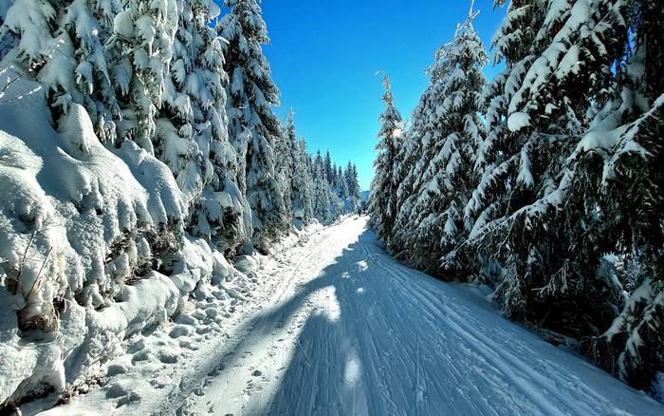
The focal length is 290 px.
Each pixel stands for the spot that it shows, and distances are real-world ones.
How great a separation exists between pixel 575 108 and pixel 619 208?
2.39m

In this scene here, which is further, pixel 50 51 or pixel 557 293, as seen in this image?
pixel 557 293

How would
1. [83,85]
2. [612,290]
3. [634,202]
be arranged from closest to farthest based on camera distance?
[634,202] < [83,85] < [612,290]

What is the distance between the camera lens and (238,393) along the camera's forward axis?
3713 mm

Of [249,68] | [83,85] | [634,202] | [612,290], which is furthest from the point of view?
[249,68]

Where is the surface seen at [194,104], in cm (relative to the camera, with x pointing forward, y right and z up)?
(930, -436, 327)

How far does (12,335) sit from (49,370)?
1.86 ft

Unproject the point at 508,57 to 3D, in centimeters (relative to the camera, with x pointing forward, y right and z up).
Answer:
(792, 479, 407)

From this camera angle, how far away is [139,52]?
5895 mm

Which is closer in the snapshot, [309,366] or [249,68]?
[309,366]

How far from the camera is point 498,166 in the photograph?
819 cm

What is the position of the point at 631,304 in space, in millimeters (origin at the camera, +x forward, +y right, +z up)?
(4566, 4673, -1503)

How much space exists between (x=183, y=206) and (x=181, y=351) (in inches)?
108

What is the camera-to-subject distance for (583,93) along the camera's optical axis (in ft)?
16.2

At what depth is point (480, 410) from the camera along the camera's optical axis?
3492 mm

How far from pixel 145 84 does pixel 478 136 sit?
10.6m

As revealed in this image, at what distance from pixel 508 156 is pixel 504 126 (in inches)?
34.0

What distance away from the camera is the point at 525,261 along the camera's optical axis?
7309 mm

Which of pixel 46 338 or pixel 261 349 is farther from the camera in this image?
pixel 261 349

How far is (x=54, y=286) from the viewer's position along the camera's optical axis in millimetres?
3045

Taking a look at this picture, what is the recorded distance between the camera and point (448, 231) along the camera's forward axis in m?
11.1

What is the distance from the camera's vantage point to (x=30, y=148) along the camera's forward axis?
142 inches

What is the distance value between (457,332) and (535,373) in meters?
1.61
